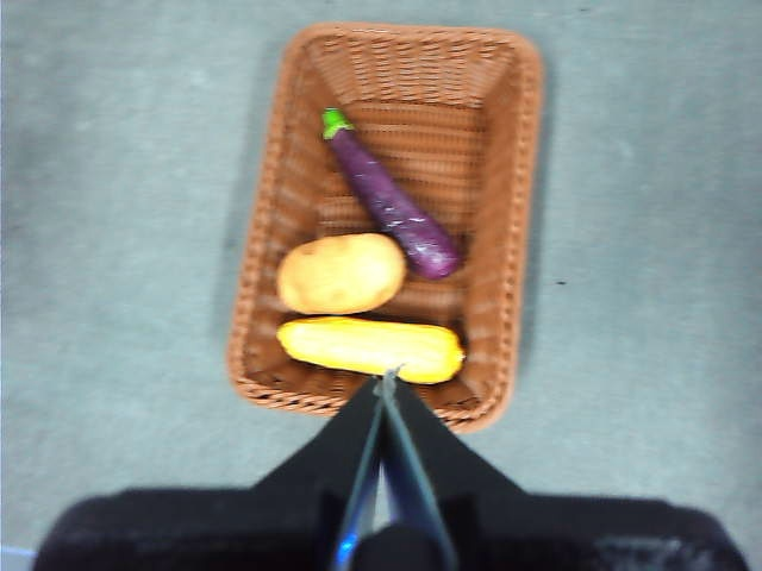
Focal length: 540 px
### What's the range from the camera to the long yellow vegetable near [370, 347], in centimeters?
about 37.5 centimeters

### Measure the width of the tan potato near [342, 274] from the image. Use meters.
about 0.056 meters

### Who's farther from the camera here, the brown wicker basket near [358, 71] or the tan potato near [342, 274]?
the brown wicker basket

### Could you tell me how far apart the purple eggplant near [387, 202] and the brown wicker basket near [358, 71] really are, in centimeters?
about 12.2 centimeters

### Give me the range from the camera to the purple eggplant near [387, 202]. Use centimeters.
about 39.4 centimeters

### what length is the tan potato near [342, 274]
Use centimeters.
about 9.3 centimeters

